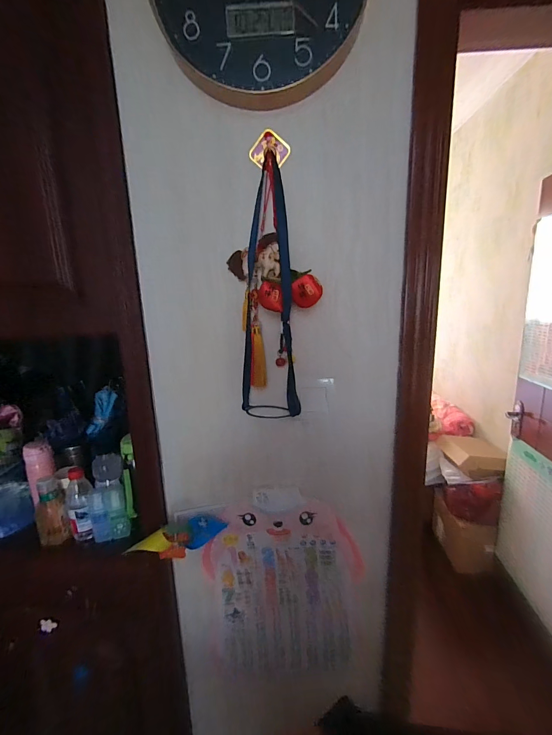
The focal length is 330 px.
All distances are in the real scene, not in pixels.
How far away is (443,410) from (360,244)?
2.304 m

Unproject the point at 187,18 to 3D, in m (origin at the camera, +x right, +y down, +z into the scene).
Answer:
(-0.141, -0.554, 0.524)

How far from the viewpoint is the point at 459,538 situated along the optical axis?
6.721 feet

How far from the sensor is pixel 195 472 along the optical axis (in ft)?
2.425

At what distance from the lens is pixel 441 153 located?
565mm

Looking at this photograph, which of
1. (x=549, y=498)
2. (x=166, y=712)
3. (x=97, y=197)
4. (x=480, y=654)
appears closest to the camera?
(x=97, y=197)

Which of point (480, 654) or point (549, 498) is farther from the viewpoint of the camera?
point (480, 654)

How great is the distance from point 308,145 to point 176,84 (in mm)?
240

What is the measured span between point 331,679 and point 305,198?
1.120m

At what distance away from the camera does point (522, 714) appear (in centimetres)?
162.9

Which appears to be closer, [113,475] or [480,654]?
[113,475]

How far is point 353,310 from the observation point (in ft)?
2.102

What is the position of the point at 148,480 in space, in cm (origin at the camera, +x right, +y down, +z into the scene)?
(-28.3, 25.2, 73.4)

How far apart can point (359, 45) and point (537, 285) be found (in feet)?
4.517

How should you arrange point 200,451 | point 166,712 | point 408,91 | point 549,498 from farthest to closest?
point 549,498 → point 166,712 → point 200,451 → point 408,91

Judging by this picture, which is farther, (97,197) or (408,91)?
(97,197)

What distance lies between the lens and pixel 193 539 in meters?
0.742

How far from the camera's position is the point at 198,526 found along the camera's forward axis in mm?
750

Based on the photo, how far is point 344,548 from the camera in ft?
2.469

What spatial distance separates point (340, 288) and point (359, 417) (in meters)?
0.267

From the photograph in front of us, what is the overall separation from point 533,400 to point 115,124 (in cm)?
184.2

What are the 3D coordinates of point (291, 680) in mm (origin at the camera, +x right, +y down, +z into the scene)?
(39, 803, 848)

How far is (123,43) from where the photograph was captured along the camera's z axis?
1.803ft
